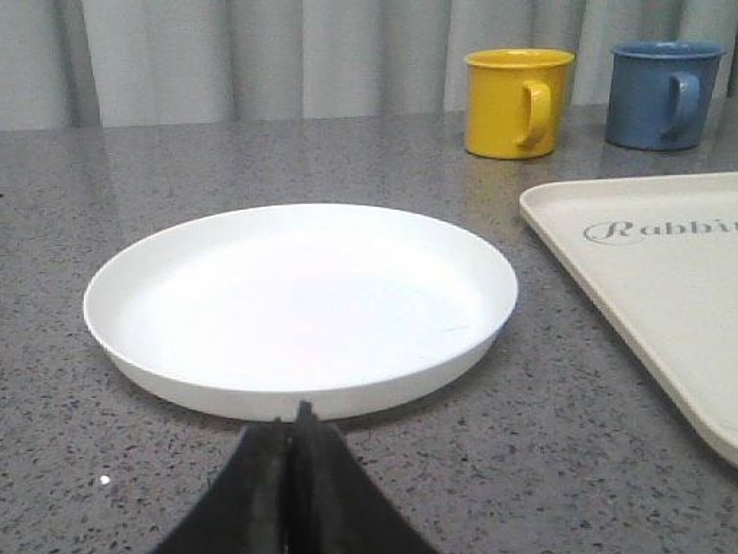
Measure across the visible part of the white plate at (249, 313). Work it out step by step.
True span ≈ 17.3 cm
Edge pixels: (86, 317), (512, 305)
Apparent span = √((512 - 86)² + (317 - 305)²) = 426 px
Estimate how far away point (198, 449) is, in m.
0.24
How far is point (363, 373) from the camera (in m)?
0.28
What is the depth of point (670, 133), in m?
0.53
